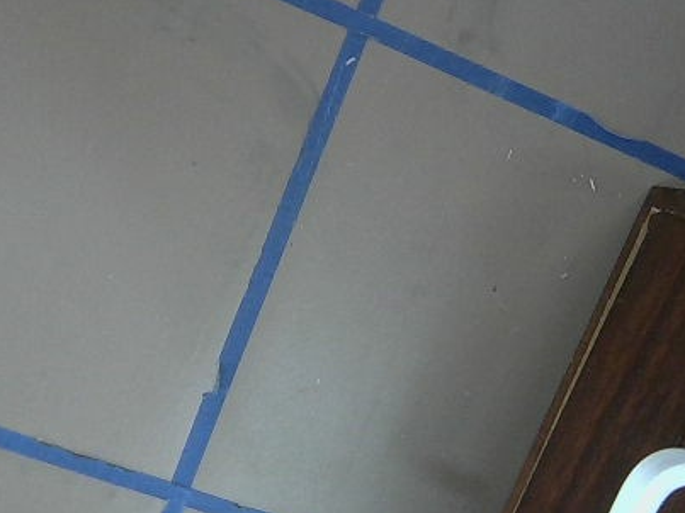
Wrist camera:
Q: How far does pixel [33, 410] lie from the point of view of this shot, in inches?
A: 15.0 inches or so.
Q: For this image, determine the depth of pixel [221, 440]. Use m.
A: Approximately 0.391 meters.
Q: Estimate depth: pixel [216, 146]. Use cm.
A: Its depth is about 36.6 centimeters.
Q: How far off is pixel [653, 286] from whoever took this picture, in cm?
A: Depth: 34.0 centimeters.
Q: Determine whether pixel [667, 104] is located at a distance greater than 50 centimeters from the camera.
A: no
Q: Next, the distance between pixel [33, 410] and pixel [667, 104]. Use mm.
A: Just about 337 millimeters.
